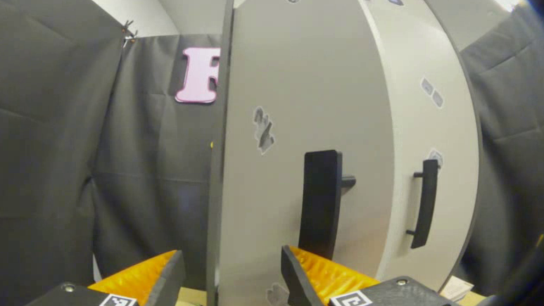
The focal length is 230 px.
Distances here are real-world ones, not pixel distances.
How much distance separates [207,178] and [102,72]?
2.585 feet

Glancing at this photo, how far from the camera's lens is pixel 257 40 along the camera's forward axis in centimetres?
31.6

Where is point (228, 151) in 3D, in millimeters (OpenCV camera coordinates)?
(-69, -2, 352)

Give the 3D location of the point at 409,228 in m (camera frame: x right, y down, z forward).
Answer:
(0.230, 0.141, 0.300)

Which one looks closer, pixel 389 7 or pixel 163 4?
pixel 389 7

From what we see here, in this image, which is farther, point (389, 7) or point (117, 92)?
point (117, 92)

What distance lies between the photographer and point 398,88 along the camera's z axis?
0.326 metres

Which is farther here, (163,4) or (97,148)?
(163,4)

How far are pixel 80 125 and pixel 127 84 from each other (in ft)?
1.116

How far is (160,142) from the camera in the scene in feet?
2.735

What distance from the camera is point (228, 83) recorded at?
14.67 inches

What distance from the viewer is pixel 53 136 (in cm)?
53.9

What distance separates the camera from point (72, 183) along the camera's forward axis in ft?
2.047

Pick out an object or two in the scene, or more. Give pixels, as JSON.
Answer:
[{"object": "door handle", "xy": [319, 204]}]

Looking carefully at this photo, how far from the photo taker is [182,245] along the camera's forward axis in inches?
30.77

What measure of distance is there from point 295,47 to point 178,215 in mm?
795

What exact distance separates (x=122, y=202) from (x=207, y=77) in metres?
0.734

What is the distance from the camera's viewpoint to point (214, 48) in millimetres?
977
